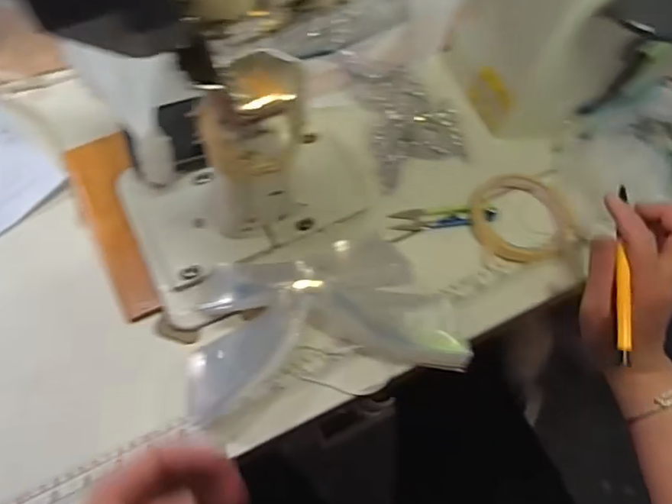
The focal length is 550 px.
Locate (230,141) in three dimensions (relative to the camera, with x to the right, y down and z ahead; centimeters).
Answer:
(-7.3, -7.6, 37.8)

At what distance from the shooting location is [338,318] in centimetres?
48.2

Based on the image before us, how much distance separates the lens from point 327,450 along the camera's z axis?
1.056 meters

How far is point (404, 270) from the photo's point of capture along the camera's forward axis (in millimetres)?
504

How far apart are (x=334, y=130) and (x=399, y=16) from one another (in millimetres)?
150

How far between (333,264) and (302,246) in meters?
0.034

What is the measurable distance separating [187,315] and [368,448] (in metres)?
0.672

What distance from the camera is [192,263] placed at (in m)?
0.491

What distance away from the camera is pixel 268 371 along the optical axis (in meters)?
0.455

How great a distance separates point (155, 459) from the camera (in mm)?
341

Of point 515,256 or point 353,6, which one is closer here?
point 515,256

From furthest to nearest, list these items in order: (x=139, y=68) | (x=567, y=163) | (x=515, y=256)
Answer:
1. (x=567, y=163)
2. (x=515, y=256)
3. (x=139, y=68)

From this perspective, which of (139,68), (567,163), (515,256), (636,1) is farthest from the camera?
(567,163)

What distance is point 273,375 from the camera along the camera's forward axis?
455 mm

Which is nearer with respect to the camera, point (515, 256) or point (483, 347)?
point (515, 256)

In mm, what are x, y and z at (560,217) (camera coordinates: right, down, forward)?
(214, -33, 524)

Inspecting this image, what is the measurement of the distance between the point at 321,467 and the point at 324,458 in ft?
0.059

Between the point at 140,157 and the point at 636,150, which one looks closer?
the point at 140,157

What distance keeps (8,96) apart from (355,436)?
0.794m

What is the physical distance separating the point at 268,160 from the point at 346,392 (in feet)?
0.650

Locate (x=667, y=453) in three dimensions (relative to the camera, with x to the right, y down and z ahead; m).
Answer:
(0.238, 0.145, 0.393)

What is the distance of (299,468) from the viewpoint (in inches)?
41.55

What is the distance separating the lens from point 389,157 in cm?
55.0
